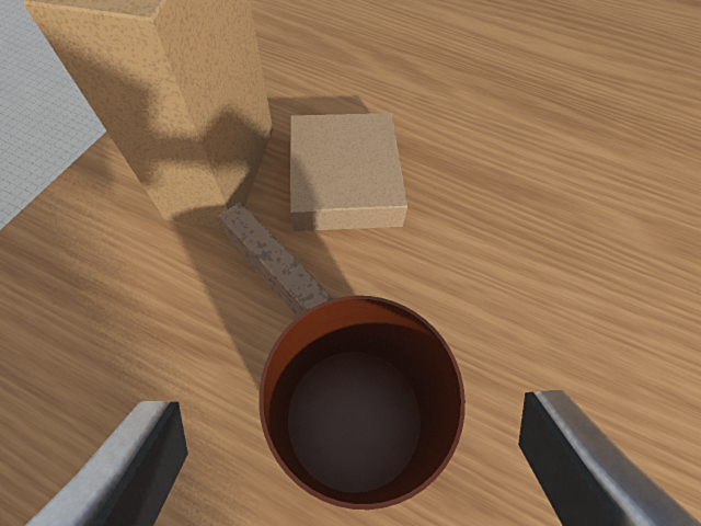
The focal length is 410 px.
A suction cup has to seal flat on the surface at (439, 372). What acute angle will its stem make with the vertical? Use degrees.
90

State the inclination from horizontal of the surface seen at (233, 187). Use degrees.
90

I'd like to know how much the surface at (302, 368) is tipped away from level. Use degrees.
87

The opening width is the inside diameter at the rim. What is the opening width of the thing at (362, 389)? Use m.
0.064

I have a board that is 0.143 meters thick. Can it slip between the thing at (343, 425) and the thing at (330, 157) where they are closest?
No

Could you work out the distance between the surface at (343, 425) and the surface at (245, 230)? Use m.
0.105

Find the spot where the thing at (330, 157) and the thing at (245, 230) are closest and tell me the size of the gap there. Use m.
0.018

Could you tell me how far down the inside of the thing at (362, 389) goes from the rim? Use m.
0.063

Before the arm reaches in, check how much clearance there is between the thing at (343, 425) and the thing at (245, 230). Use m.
0.012

